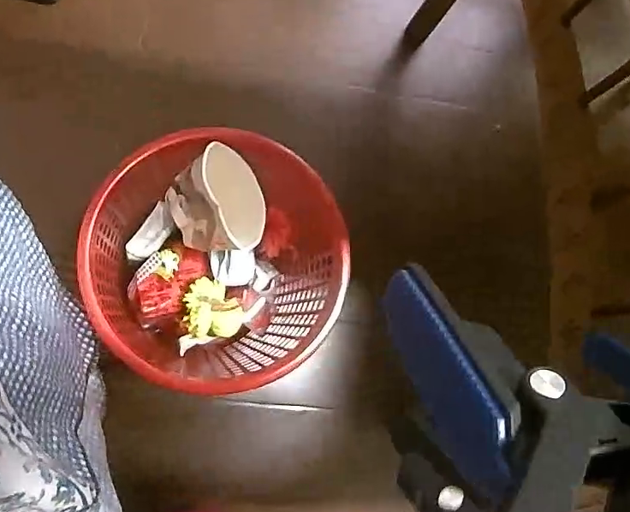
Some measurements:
Q1. The point at (83, 74) vs the point at (549, 189), which is nearer the lens? Reply in plain English.
A1. Depth-wise, of the point at (83, 74) and the point at (549, 189), the nearer is the point at (549, 189).

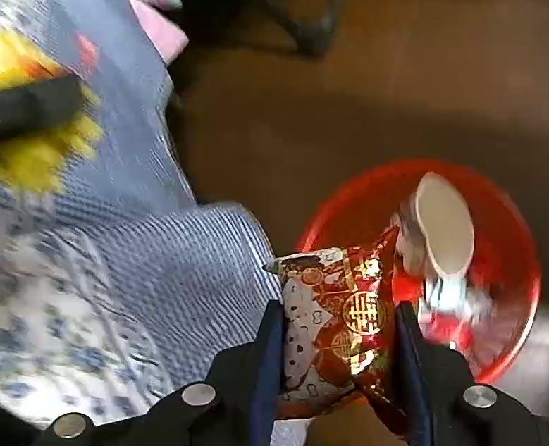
Q2. The point at (535, 142) vs the point at (485, 220), which is nearer the lens? Reply in plain English.
A2. Depth-wise, of the point at (535, 142) and the point at (485, 220), the nearer is the point at (485, 220).

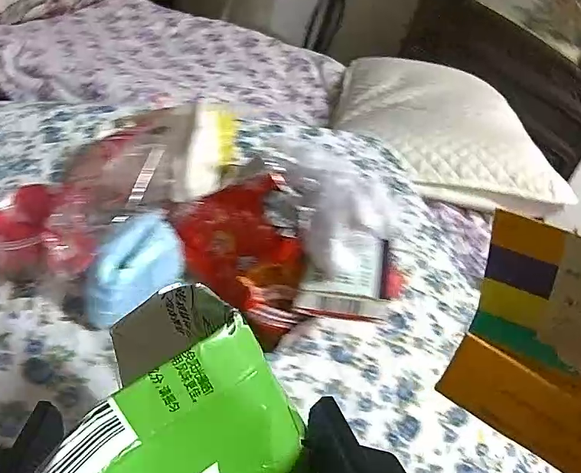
Q3. The point at (168, 320) vs the point at (27, 251), which is nearer the lens? Reply in plain English.
A3. Depth-wise, of the point at (168, 320) and the point at (27, 251), the nearer is the point at (168, 320).

